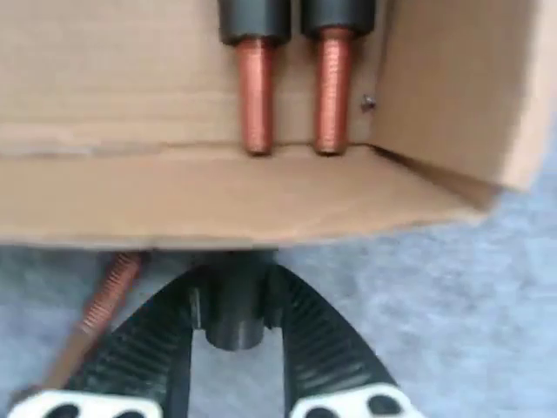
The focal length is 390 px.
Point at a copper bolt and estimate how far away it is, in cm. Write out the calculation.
Location: (335, 43)
Endpoints: (329, 154), (337, 27)
Apparent size = sqrt((337 - 329)**2 + (154 - 27)**2) = 127 px
True size ~ 3.0 cm
Distance = focal length * true size / apparent size = 390 * 3.0 / 127 = 9.2 cm
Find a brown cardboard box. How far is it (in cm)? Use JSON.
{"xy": [120, 152], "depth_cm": 11.0}
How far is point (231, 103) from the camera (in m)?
0.108
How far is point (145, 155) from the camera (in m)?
0.108
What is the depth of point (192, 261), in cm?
12.2
